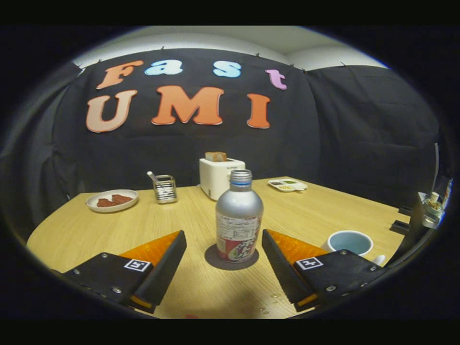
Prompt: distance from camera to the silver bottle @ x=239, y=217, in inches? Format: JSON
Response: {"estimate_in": 7.5}

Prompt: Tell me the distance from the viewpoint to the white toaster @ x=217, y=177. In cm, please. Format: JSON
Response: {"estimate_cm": 48.5}

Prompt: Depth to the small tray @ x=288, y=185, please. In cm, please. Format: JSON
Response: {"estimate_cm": 62.3}

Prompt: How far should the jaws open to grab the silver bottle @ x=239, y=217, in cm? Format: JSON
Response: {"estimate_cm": 6.1}

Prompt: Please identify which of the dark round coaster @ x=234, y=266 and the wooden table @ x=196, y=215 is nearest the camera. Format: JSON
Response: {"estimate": "dark round coaster"}

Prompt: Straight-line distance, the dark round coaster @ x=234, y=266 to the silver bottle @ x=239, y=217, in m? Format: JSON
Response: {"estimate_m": 0.114}

